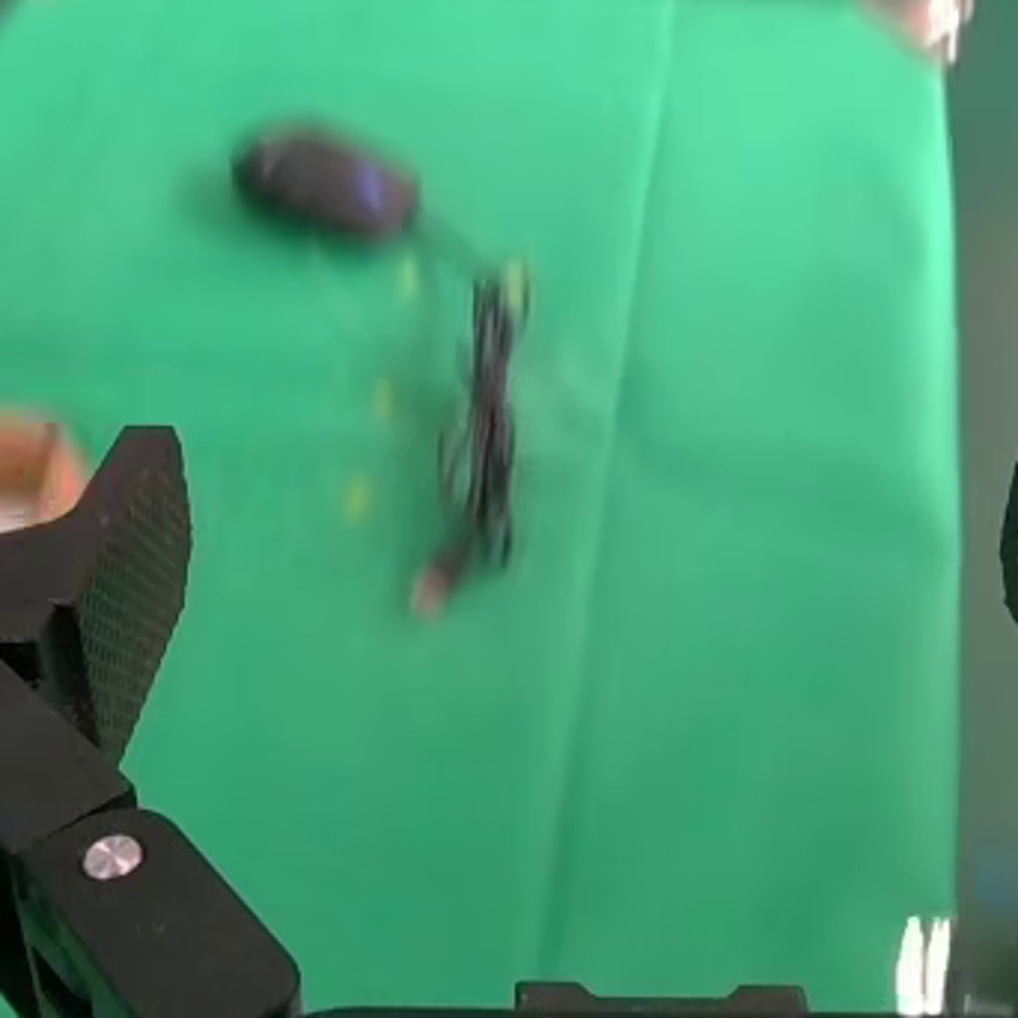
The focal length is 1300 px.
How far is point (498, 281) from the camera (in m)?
0.644
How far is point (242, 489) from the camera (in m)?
0.581
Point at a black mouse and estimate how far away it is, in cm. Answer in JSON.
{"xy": [317, 183], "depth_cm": 65.7}
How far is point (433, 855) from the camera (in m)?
0.489
